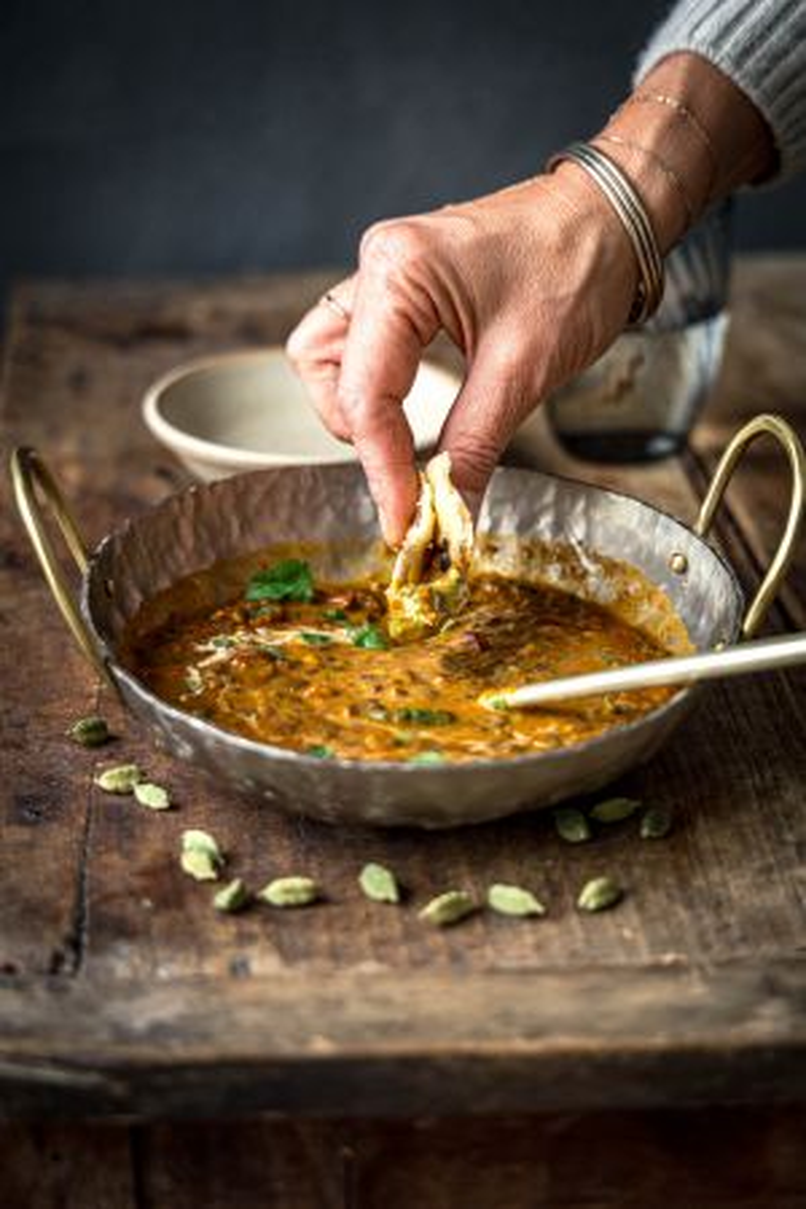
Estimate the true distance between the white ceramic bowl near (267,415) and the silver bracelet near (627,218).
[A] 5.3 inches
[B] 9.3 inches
[B]
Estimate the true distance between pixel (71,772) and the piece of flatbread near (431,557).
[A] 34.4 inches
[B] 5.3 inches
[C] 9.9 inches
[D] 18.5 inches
[B]
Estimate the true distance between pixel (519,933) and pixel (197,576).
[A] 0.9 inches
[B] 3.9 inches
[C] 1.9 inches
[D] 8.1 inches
[D]
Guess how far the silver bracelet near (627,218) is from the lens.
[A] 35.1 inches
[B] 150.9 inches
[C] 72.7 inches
[A]
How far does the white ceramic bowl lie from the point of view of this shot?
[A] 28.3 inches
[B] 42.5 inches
[B]
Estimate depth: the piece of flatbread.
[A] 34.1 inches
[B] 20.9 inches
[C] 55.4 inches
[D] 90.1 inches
[A]
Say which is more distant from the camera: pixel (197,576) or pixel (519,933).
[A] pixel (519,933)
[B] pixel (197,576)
[B]
